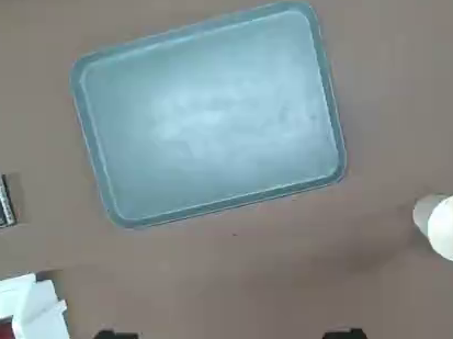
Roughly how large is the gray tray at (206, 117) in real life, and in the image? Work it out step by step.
Real size ≈ 35.4 cm
Edges: (88, 147), (332, 86)
Apparent size = √((332 - 88)² + (147 - 86)²) = 252 px
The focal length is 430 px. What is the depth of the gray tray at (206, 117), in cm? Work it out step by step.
Depth = focal length × real size / apparent size = 430 × 35.4 / 252 = 60.4 cm
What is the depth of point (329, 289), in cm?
61.2
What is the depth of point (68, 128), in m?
0.609
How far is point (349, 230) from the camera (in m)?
0.599
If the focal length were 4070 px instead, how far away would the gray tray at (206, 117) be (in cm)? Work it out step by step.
Depth = focal length × real size / apparent size = 4070 × 35.4 / 252 = 571.7 cm
